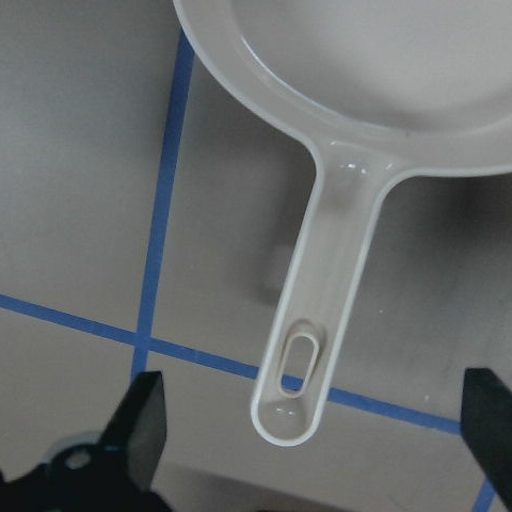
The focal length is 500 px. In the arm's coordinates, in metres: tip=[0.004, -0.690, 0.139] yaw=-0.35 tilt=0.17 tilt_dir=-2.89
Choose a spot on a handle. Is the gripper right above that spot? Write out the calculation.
Handle: at (352, 186)
Where the gripper would land: (326, 304)
Gap right in the image ≈ 0.010 m
Gap up in the image ≈ 0.047 m
Image right, in the arm's axes = (cos(yaw), sin(yaw)) = (cos(-0.35), sin(-0.35)) = (0.939, -0.343)
Image up, in the arm's axes = (-sin(yaw), cos(yaw)) = (0.343, 0.939)
Move = gap right × image right + gap up × image up = 0.010 × (0.939, -0.343) + 0.047 × (0.343, 0.939) = (0.026, 0.041) m
Goal = tip + move = (0.004, -0.690) + (0.026, 0.041) = (0.030, -0.649) m
Distance to move = √(0.026² + 0.041²) = 0.049 m
Lined up (within 0.02 m)? 0.049 ≥ 0.02, so no
